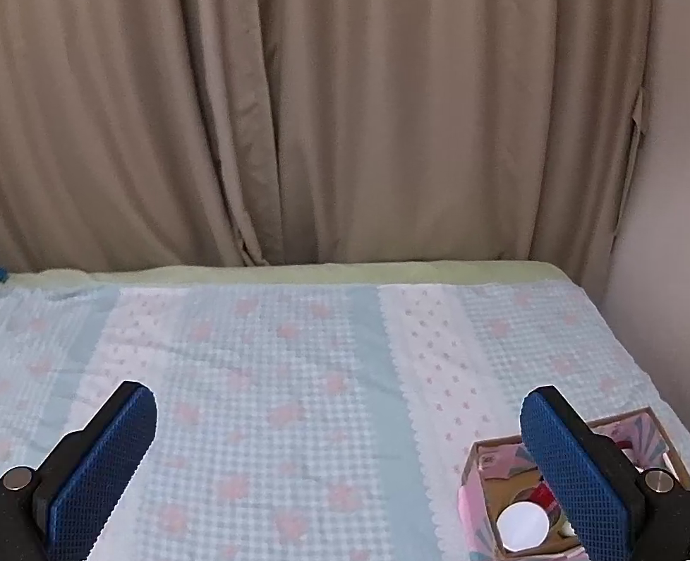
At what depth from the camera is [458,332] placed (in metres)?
0.830

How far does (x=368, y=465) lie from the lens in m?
0.604

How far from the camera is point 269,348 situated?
794 millimetres

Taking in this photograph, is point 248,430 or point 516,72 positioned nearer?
point 248,430

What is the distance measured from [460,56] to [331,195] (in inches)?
17.01

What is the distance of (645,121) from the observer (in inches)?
31.32

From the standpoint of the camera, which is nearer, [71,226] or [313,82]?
[313,82]

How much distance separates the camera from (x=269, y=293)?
0.916 meters

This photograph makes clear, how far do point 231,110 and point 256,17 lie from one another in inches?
8.01

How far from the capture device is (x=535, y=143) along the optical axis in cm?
89.9

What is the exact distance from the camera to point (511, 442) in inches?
20.60

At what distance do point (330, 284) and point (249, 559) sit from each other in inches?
23.85

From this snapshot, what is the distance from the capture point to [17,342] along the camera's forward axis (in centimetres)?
75.0

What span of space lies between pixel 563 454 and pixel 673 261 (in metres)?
0.979

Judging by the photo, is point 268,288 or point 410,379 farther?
point 268,288

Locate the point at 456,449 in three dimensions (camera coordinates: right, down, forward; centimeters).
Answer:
(17.2, 26.1, 62.3)

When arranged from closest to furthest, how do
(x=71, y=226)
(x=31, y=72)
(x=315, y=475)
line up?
(x=315, y=475) → (x=31, y=72) → (x=71, y=226)

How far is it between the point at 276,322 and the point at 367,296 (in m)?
0.201

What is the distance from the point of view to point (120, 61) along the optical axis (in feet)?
2.419

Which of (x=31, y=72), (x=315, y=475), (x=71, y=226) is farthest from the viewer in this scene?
(x=71, y=226)

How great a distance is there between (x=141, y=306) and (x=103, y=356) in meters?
0.157

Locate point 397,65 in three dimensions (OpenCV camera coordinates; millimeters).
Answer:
(106, -428, 789)

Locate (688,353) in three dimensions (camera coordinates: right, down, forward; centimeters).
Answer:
(74.9, 16.5, 72.2)
